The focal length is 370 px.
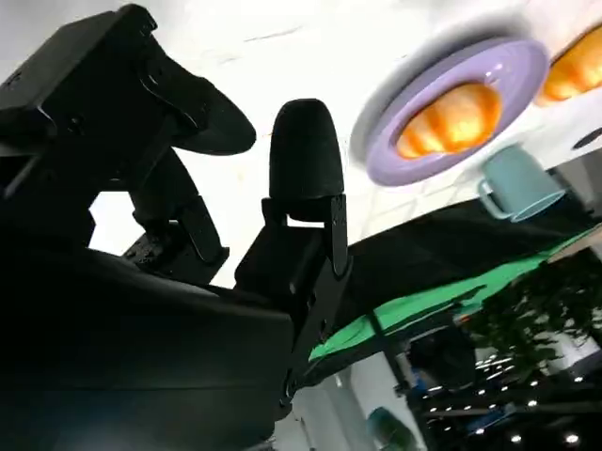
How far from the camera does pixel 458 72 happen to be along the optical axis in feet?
1.071

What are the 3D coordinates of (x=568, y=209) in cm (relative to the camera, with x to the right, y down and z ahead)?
(71.4, -5.5, 97.5)

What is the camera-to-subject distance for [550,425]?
14.497 ft

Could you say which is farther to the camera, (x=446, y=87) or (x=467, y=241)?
(x=467, y=241)

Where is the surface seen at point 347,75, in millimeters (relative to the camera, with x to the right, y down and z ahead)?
(35, -118, 282)

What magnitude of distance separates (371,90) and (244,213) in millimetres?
178

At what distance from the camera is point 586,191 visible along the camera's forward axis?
4.902 feet

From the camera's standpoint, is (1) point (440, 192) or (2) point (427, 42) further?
(1) point (440, 192)

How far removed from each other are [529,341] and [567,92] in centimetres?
330.2

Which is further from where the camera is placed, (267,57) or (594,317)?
(594,317)

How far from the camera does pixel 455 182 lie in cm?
57.4

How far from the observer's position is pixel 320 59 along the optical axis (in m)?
0.258

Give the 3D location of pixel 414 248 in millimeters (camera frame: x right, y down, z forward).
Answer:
(281, 48, 917)

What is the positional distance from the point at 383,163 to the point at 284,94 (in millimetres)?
166

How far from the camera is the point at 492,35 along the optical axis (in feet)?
1.007

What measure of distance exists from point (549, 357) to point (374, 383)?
2.271 metres

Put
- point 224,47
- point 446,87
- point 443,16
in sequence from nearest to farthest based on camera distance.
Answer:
point 224,47 < point 443,16 < point 446,87

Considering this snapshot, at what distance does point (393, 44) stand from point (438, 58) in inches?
2.21

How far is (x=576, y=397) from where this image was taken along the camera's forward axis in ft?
14.217

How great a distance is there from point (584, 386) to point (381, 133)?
548.3cm

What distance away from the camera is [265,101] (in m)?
0.272

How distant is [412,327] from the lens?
4.056ft

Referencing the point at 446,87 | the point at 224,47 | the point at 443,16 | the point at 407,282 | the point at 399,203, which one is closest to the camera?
the point at 224,47
